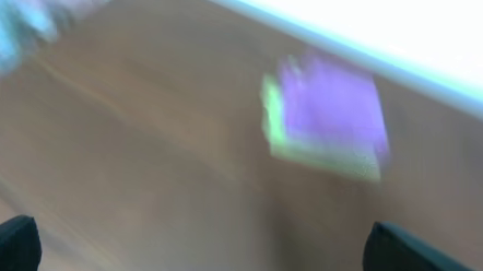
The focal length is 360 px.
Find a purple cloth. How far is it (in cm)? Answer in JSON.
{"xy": [333, 116], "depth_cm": 48.0}
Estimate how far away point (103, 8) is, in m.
0.685
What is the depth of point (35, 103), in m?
0.557
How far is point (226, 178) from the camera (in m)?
0.491
